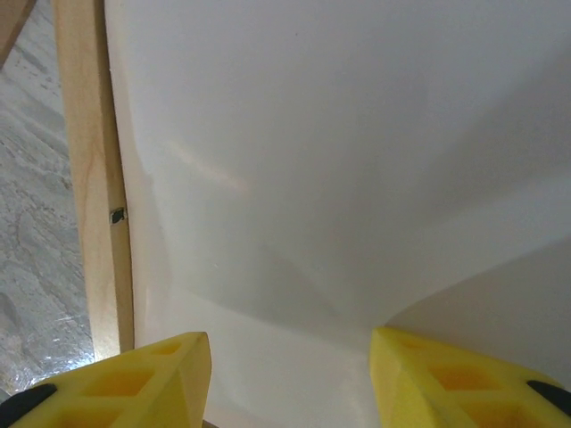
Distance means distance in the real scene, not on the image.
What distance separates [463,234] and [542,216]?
0.048ft

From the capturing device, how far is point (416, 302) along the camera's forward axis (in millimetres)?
85

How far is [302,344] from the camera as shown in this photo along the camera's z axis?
103mm

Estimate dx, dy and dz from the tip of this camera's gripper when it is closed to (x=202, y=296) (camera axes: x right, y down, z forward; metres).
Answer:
(-0.028, -0.009, 0.020)

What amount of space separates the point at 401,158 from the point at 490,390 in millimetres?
48

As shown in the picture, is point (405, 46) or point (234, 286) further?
point (234, 286)

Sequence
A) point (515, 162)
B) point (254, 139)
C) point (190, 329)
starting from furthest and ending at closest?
1. point (190, 329)
2. point (254, 139)
3. point (515, 162)

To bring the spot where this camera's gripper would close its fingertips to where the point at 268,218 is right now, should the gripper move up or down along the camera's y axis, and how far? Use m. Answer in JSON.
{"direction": "up", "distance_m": 0.034}

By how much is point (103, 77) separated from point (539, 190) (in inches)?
4.11

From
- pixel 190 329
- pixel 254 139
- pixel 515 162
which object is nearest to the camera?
pixel 515 162

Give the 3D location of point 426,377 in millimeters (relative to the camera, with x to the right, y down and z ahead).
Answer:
(26, 31, 65)

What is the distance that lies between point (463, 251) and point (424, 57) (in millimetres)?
42

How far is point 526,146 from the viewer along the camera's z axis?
0.066 m

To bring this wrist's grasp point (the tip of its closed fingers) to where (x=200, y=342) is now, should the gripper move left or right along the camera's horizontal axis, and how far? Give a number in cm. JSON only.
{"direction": "left", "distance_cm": 2.2}

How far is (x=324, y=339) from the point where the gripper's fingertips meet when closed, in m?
0.011

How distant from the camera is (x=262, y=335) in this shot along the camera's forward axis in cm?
10.8

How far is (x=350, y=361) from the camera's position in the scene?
9.8cm

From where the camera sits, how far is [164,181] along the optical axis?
10.1 cm

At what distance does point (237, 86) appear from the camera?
88mm

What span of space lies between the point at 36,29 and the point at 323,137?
0.099 metres

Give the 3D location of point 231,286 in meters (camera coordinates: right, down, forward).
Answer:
(-0.017, 0.022, 0.108)

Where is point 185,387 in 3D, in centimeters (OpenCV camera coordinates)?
(-2.2, 3.7, 7.4)

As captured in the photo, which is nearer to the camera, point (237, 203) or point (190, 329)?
point (237, 203)

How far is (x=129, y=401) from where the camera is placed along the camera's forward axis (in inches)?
2.33

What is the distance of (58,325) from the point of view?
165 millimetres

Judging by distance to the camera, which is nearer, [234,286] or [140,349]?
[140,349]

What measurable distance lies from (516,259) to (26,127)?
0.521ft
